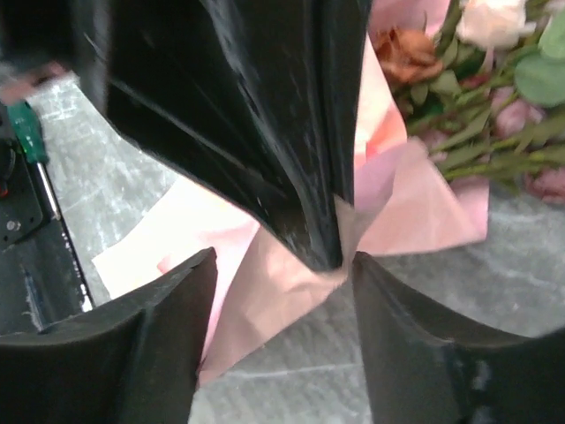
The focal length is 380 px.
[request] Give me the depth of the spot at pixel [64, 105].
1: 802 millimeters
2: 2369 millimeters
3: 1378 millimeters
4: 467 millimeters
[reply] 4
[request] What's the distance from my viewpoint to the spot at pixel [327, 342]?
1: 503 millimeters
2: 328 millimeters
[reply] 2
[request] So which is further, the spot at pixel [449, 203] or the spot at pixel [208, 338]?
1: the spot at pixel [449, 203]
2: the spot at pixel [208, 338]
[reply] 1
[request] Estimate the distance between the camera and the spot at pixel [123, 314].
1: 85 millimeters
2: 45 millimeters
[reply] 1
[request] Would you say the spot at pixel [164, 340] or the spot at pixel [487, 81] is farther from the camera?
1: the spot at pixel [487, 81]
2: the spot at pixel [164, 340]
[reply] 1
